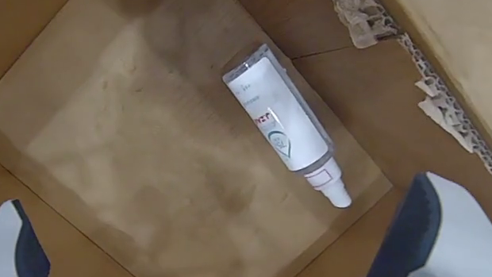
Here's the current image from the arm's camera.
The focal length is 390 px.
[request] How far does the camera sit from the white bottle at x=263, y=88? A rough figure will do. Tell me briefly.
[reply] About 27 centimeters.
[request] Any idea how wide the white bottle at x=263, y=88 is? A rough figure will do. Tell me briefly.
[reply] Probably around 4 centimeters.
